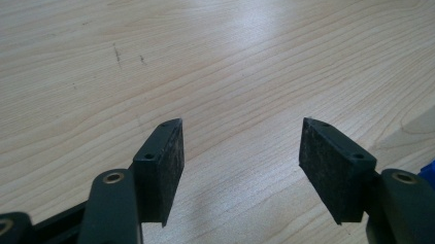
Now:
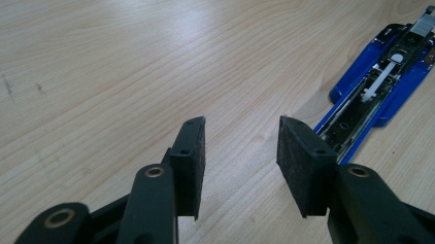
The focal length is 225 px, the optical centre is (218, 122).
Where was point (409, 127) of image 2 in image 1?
out of view
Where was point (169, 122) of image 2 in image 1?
[261, 110]
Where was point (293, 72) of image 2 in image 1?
[404, 79]
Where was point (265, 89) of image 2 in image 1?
[369, 92]
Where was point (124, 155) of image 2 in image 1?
[215, 135]
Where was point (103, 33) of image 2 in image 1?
[200, 15]
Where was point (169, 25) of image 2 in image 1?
[265, 13]
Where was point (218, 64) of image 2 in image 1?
[315, 59]
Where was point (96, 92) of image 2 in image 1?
[191, 69]
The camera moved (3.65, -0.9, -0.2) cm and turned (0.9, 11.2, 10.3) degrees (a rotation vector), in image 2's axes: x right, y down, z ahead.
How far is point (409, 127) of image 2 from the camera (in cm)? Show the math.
Match in image 1: out of view, so can't triangulate
Depth ≈ 17.9 cm
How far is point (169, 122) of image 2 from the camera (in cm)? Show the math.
Match in image 1: (261, 110)
Lens distortion: small
With the camera's turn undone = (261, 110) rotated by (-0.9, -11.2, -10.3) degrees = (214, 110)
Disparity in x = 214 − 169 = 45 px
Pixels from centre = 214 − 218 = -4 px
Depth = (focal length × move right − pixels from centre × move ahead) / disparity = (225 × 3.65 − (-4) × (-0.2)) / 45 = (821.25 − 0.8) / 45 = 820.45 / 45 = 18.2 cm
